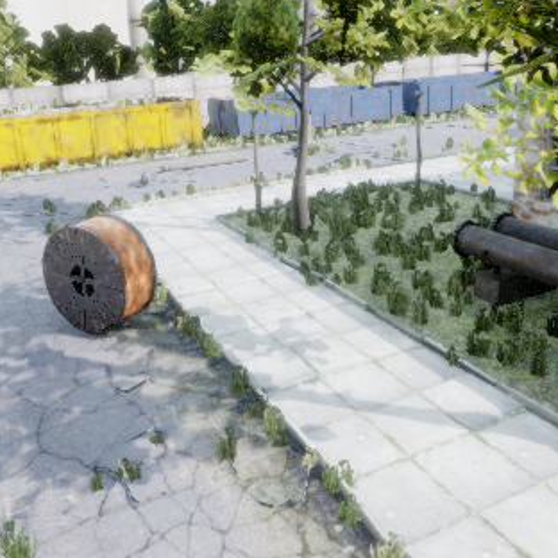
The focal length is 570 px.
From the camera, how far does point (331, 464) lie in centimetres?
729

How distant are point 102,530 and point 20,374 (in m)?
3.90

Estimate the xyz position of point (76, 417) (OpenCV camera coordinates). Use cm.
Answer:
(-294, 192, 839)

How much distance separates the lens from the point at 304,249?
46.3 feet

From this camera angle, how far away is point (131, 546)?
6.38 meters

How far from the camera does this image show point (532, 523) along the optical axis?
6.67 m

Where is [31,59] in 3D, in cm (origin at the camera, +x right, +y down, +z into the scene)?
(-1523, -1347, 3221)

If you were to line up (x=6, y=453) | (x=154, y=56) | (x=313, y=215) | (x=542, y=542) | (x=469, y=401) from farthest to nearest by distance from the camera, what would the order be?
(x=154, y=56) → (x=313, y=215) → (x=469, y=401) → (x=6, y=453) → (x=542, y=542)

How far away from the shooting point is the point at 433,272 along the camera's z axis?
13.0 metres

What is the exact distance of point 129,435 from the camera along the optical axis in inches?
315

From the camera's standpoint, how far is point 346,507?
22.6 ft

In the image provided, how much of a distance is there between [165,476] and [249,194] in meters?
14.1

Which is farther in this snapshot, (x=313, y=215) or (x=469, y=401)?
(x=313, y=215)

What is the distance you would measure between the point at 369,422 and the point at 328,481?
1423 millimetres

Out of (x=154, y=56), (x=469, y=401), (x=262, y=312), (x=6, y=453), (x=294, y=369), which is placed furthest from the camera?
(x=154, y=56)

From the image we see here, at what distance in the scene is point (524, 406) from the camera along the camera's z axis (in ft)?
27.8

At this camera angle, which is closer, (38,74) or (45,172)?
(45,172)

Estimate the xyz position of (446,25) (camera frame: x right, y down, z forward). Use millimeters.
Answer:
(1556, -2383, 5196)

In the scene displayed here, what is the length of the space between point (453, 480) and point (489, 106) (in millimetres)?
36498

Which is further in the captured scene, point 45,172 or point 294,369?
point 45,172

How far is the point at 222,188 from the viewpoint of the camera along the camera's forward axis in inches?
836

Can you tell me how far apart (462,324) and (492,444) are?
324 cm

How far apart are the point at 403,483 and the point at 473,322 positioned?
4.42 m
